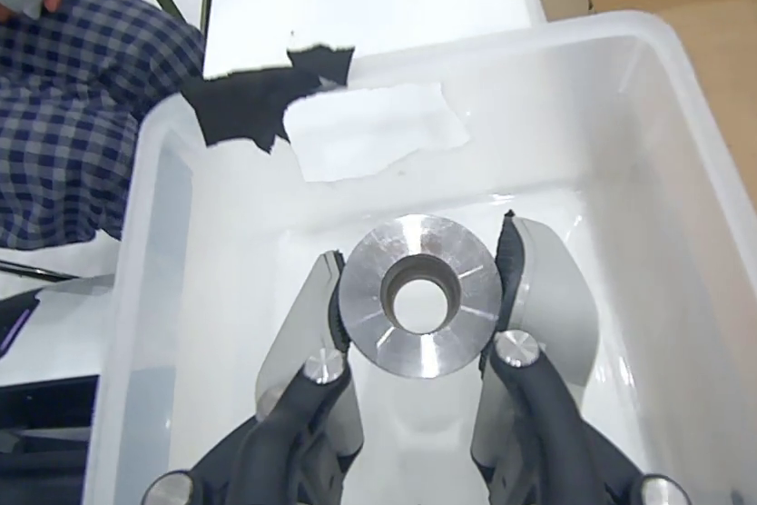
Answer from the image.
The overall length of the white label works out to 71 mm.
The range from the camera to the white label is 183 mm.
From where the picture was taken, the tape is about 165 mm away.
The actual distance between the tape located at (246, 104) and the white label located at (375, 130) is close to 50 mm.
